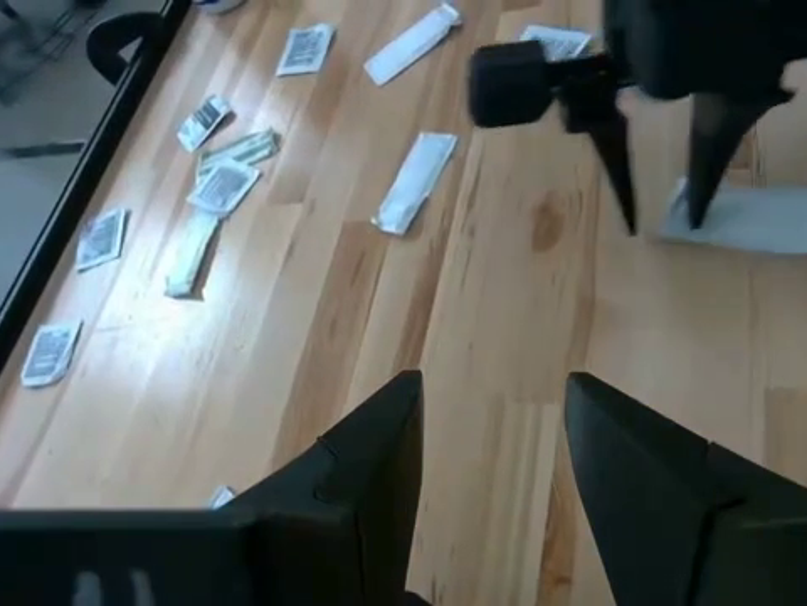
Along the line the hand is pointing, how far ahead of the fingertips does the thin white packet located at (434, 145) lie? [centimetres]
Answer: 32.1 centimetres ahead.
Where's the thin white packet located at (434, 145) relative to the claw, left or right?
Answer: Easy: left.
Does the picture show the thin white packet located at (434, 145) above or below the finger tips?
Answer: The thin white packet located at (434, 145) appears above the finger tips in the picture.
